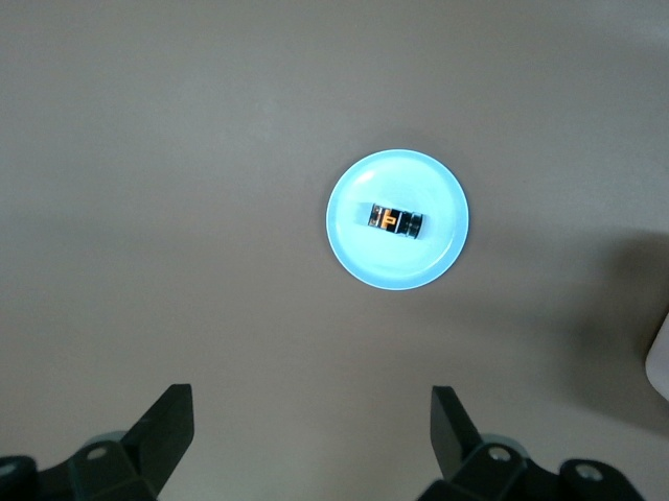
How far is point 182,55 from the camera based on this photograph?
0.560 m

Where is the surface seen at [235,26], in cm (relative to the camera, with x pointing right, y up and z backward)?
(-13.8, 30.9, -54.3)

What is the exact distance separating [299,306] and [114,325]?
0.309m

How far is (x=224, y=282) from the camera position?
0.605m

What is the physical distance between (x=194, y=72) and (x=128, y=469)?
0.576 m

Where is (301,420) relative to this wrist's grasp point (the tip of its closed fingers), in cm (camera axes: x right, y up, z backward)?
(-4.6, -19.3, -45.9)

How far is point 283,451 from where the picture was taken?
2.090 ft

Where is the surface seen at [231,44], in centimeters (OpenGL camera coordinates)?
(-14.5, 28.7, -54.7)

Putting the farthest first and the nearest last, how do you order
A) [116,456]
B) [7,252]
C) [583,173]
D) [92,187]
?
[7,252]
[92,187]
[583,173]
[116,456]

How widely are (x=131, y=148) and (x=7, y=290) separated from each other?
33.2 centimetres

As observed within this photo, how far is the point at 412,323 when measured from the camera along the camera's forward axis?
1.880ft

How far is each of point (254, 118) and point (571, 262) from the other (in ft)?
1.532

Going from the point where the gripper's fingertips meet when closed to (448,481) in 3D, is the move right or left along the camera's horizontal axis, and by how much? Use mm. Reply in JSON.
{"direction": "right", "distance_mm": 35}

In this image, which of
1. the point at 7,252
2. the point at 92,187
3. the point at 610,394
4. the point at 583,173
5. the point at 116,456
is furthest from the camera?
the point at 7,252

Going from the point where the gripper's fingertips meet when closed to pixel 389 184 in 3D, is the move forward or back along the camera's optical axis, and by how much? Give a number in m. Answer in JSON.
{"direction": "forward", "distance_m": 0.374}

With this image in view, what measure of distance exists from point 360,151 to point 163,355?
1.441 feet

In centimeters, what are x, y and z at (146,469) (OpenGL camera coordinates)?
(-5.6, -6.2, -11.7)

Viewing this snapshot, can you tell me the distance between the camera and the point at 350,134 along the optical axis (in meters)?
0.543

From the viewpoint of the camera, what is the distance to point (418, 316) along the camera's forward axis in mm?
570

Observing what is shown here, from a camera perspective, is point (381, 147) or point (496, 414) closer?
point (381, 147)

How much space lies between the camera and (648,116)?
48.7 centimetres

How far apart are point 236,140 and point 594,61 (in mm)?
465

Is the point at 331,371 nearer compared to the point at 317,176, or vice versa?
the point at 317,176

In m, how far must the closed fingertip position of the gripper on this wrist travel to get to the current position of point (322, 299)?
0.423

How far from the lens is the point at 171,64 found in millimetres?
564

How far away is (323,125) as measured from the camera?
54.7 centimetres
